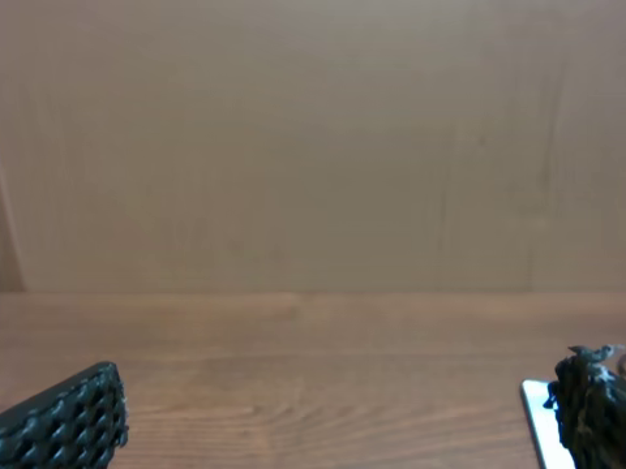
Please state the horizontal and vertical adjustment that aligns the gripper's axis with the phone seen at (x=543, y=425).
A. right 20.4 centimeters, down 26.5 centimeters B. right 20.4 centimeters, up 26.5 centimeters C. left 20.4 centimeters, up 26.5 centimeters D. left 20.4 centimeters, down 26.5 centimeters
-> A
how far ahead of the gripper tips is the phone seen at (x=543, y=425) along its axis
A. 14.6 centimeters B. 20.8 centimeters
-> B
